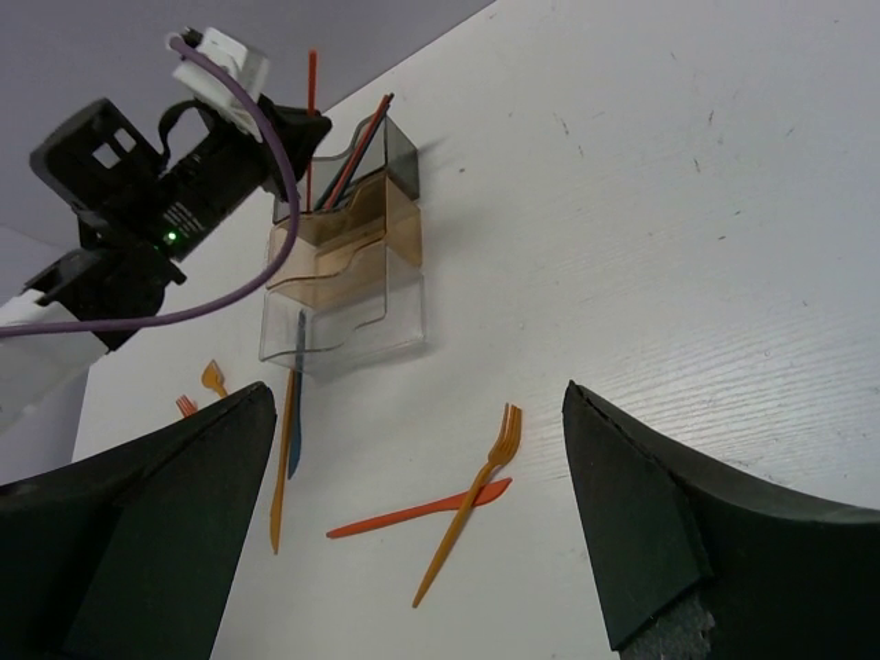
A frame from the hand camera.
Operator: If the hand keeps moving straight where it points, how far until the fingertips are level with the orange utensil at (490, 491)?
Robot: ~9.2 cm
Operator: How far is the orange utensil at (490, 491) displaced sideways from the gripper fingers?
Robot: 4.5 cm right
